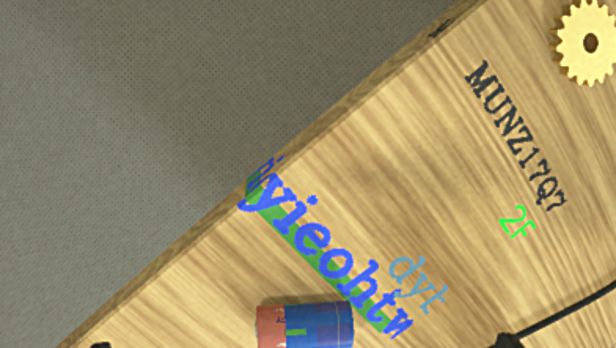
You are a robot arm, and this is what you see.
Operator: Report the depth value at the gear near (572, 37). Give it in cm.
Robot: 21.0 centimeters
Operator: the depth at the battery near (304, 326)? Give it in cm.
Robot: 23.3 centimeters
Operator: I'd like to know the distance between the gear near (572, 37) and the point at (550, 293). Give it in cm.
Robot: 15.9 centimeters
Operator: The point at (550, 293) or the point at (7, 334): which one is farther away from the camera?
Robot: The point at (7, 334)
Operator: Please report the distance between the lens and the point at (547, 345). Give it in cm.
Robot: 28.9 centimeters
Operator: How far off is the point at (7, 334) from the battery near (304, 326)? Give it in cm.
Robot: 114.2 centimeters
Operator: Camera distance of the point at (432, 0)? Give it in cm.
Robot: 84.6 centimeters
Operator: I'd like the distance from the camera to the point at (247, 52). Give it in cm.
Robot: 84.8 centimeters
